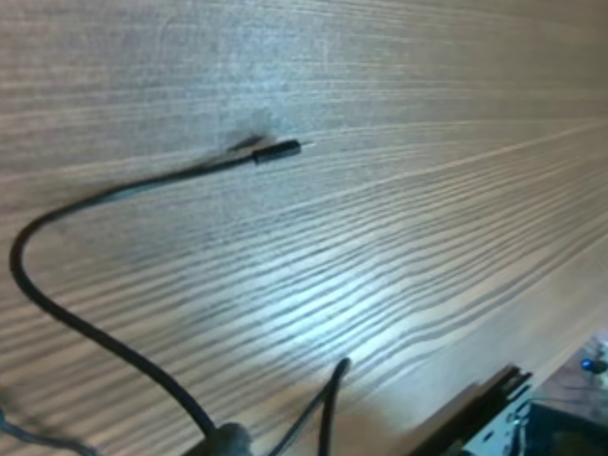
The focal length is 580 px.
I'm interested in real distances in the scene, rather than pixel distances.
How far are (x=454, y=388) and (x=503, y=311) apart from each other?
0.081 m

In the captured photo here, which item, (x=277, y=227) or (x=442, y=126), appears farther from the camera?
(x=442, y=126)

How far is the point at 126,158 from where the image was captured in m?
0.238

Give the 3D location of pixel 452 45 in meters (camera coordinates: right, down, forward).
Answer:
(0.091, -0.111, 0.348)

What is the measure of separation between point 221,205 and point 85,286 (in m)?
0.065

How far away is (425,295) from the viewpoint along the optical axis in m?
0.399

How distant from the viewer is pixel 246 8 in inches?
10.01

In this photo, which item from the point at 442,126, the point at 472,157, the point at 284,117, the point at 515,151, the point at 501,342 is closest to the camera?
the point at 284,117

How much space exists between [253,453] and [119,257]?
14.4 centimetres

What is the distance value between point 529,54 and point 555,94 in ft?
0.190

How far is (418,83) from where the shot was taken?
0.338 metres

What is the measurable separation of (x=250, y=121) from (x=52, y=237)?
9.3 cm

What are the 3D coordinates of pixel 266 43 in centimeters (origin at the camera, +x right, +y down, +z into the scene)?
(-1.5, -8.0, 26.5)

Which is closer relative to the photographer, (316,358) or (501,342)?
(316,358)

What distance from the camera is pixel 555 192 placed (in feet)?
1.620

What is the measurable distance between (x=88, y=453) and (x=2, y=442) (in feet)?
0.115

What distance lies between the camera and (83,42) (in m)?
0.219

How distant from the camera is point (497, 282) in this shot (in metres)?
0.464

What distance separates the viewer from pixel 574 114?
0.481m

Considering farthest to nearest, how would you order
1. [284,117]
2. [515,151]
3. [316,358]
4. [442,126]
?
[515,151] > [442,126] > [316,358] > [284,117]

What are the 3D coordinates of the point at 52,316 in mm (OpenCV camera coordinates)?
(-92, 34, 235)

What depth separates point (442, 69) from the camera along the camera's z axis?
1.142 ft

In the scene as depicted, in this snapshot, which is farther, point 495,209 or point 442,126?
point 495,209
